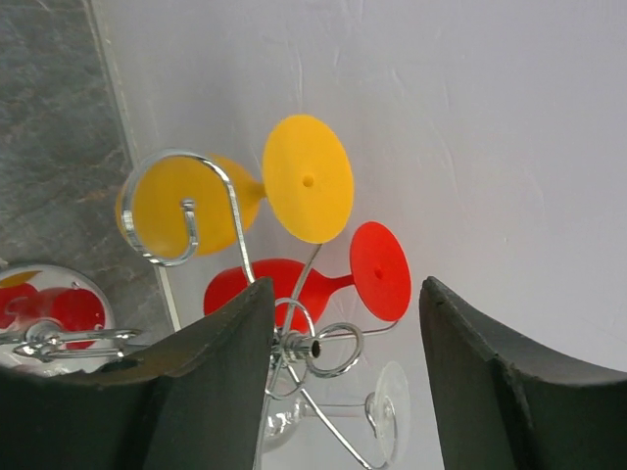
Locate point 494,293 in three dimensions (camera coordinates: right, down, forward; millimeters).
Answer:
(159, 51, 358)

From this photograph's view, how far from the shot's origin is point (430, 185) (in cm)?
37.4

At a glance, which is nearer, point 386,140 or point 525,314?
point 525,314

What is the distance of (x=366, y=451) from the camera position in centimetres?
47.2

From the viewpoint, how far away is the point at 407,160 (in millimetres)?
383

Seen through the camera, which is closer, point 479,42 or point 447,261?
point 479,42

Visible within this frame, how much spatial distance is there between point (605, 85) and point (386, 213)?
0.203m

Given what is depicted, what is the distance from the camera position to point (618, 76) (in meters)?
0.281

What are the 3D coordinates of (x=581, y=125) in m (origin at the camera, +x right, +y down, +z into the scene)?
(0.201, -0.082, 0.299)

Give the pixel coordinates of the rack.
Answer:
[237, 217]

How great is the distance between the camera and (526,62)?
312mm

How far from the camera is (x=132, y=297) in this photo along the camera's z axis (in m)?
0.520

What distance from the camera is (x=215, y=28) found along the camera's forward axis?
1.563 feet

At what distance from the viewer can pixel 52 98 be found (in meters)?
0.477

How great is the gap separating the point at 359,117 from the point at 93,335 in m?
0.346

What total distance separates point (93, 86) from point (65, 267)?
0.709ft

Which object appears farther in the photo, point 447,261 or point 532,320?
point 447,261

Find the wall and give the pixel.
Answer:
[575, 147]

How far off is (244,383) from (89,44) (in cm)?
54.3
